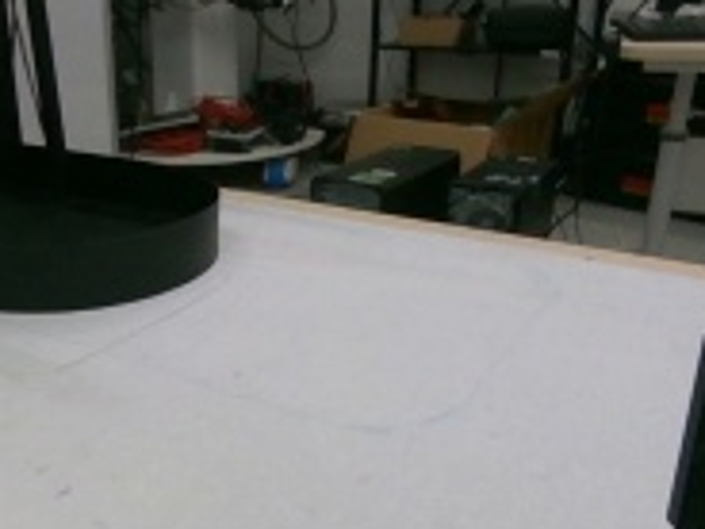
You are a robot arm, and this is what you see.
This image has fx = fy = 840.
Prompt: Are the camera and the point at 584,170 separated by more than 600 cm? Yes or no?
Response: No

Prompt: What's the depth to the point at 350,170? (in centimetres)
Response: 183.5 cm

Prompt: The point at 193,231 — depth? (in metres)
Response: 0.378 m

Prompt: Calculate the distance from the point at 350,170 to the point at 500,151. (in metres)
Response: 0.882 m

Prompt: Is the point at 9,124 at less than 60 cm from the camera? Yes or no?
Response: No

